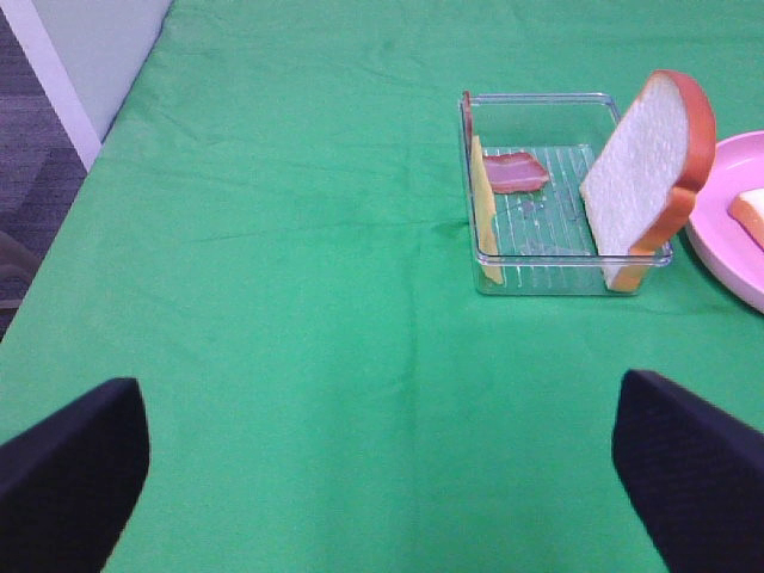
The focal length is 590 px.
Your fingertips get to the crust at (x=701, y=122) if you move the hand 20 cm to the right, 2 cm up and 26 cm forward.
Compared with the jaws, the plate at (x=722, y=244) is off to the right.
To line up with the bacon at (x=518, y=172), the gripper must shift right.
